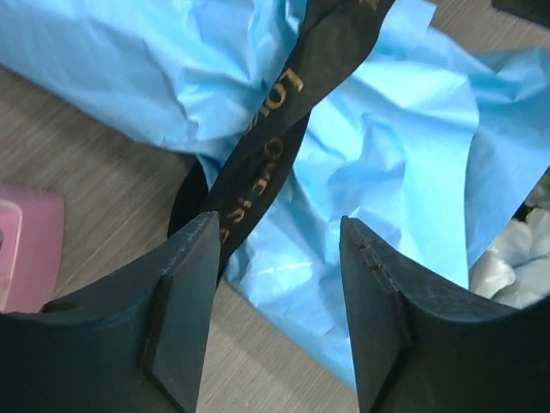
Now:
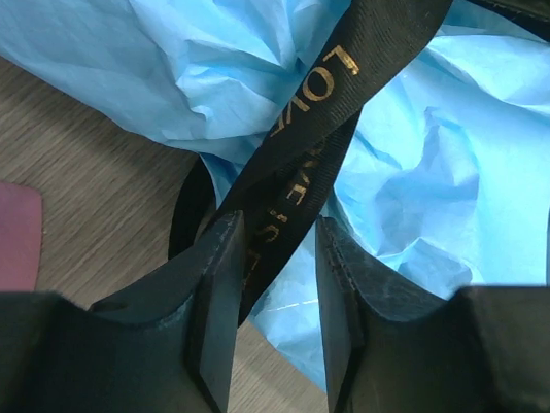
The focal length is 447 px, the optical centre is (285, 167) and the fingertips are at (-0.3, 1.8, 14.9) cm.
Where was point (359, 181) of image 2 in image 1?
[315, 170]
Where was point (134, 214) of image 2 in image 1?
[138, 213]
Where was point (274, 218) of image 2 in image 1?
[241, 204]
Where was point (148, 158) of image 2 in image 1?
[150, 166]
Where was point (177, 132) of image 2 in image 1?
[177, 136]
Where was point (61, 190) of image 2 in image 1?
[79, 193]
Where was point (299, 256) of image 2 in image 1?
[270, 233]
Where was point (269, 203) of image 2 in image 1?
[239, 193]
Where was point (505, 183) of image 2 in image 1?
[426, 167]
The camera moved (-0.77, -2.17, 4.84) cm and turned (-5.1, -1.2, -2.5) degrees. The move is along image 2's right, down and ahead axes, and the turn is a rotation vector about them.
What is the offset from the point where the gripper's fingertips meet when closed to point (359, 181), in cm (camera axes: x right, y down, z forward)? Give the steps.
Match in image 1: (315, 170)
Lens distortion: small
Corrected for the turn = (315, 170) rotated by (5.1, 1.2, 2.5) degrees = (325, 132)
Parallax in y = 132 - 181 = -49 px
Pixels from centre = 132 - 167 = -35 px
Depth = (focal length * move down - pixels from centre * move ahead) / parallax = (447 * (-2.17) - (-35) * 4.84) / (-49) = (-969.99 - (-169.4)) / (-49) = -800.59 / (-49) = 16.3 cm
Right of the camera = (x - centre x) * depth / focal length = (359 - 285) * 16.3 / 447 = 2.7 cm
Down from the camera = (y - centre y) * depth / focal length = (181 - 167) * 16.3 / 447 = 0.5 cm
From the fingertips = (right, down, depth) - fingertips = (2.7, 0.5, 16.3) - (-0.3, 1.8, 14.9) = (3.0, -1.3, 1.4) cm
Is that point where the fingertips would close? no
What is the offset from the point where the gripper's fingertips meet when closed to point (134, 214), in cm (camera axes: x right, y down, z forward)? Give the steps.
Match in image 1: (138, 213)
Lens distortion: small
Corrected for the turn = (138, 213) rotated by (5.1, 1.2, 2.5) degrees = (148, 167)
Parallax in y = 167 - 214 = -47 px
Pixels from centre = 167 - 167 = 0 px
Depth = (focal length * move down - pixels from centre * move ahead) / parallax = (447 * (-2.17) - 0 * 4.84) / (-47) = (-969.99 - 0) / (-47) = -969.99 / (-47) = 20.6 cm
Right of the camera = (x - centre x) * depth / focal length = (134 - 285) * 20.6 / 447 = -7.0 cm
Down from the camera = (y - centre y) * depth / focal length = (214 - 167) * 20.6 / 447 = 2.2 cm
From the fingertips = (right, down, depth) - fingertips = (-7.0, 2.2, 20.6) - (-0.3, 1.8, 14.9) = (-6.7, 0.4, 5.7) cm
Is that point where the fingertips would close? no
